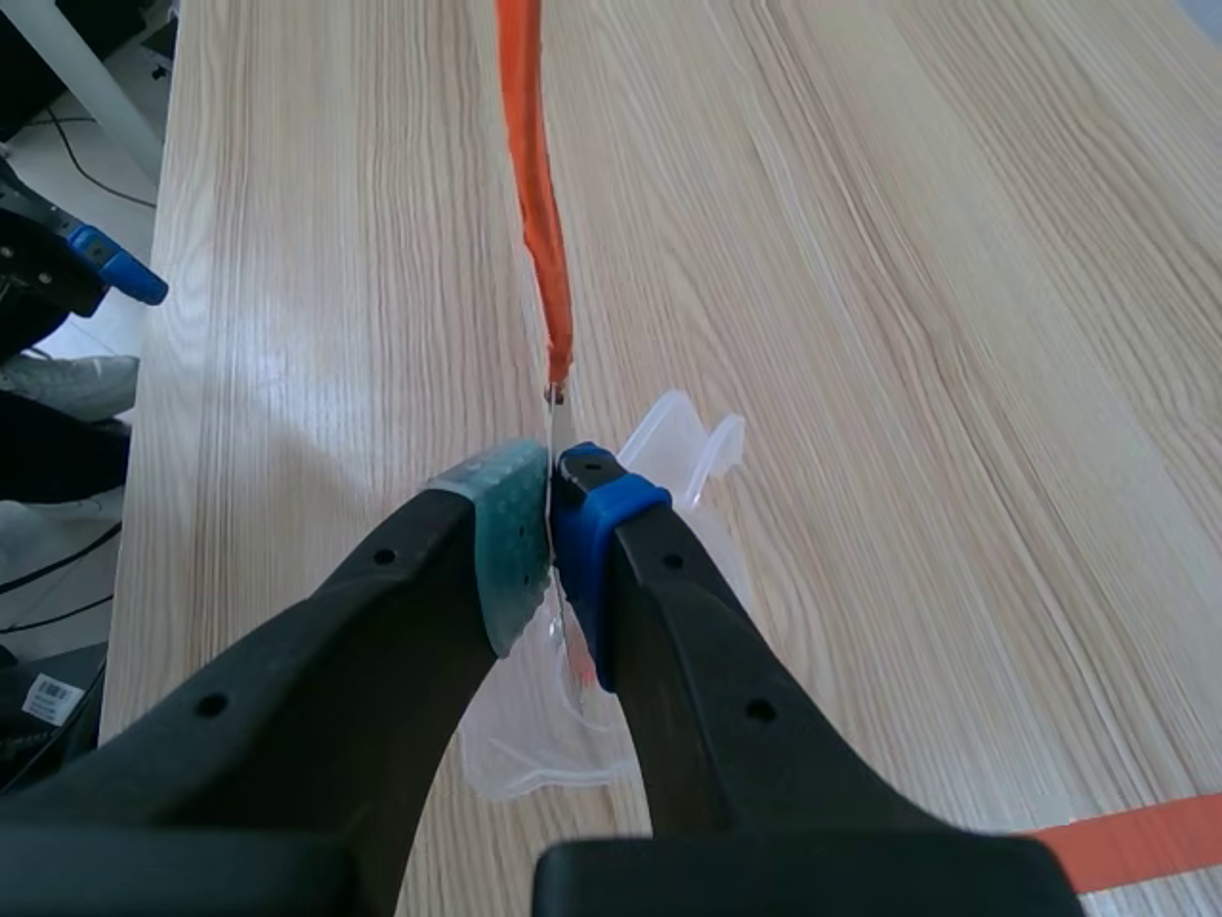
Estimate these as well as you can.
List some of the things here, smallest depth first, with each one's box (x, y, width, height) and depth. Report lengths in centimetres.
- orange tape strip: [1033, 793, 189, 101], 24.8 cm
- clear plastic container: [458, 392, 294, 408], 28.7 cm

